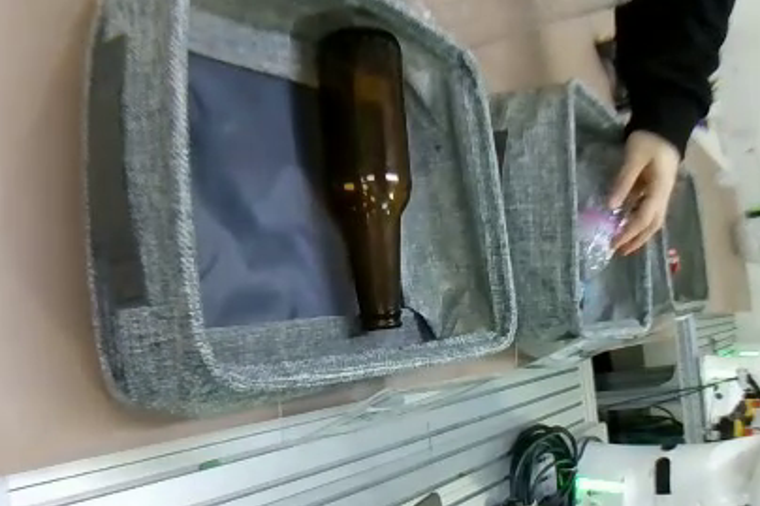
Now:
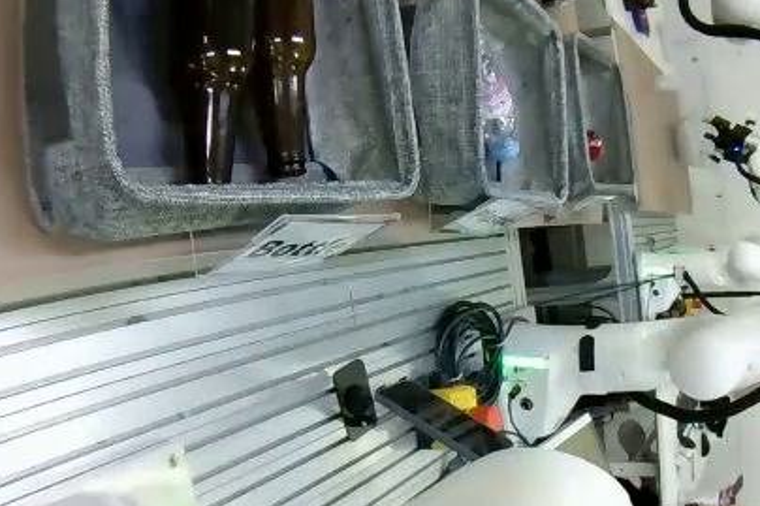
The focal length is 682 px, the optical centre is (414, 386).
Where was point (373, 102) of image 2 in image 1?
[464, 240]
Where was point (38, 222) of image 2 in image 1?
[109, 391]
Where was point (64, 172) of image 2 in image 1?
[141, 341]
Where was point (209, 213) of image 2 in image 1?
[306, 389]
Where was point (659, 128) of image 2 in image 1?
[719, 227]
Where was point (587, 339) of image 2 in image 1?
[664, 461]
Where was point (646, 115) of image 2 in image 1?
[708, 214]
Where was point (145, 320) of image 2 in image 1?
[220, 464]
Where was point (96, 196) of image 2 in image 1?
[181, 378]
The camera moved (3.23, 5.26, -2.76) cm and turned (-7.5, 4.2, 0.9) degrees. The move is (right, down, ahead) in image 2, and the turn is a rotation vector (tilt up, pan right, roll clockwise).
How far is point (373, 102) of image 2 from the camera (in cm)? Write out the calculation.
Match in image 1: (464, 240)
Lens distortion: too large to triangulate
Depth ≈ 50.9 cm
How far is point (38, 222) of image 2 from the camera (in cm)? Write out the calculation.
Match in image 1: (109, 391)
Lens distortion: too large to triangulate
Depth ≈ 31.4 cm
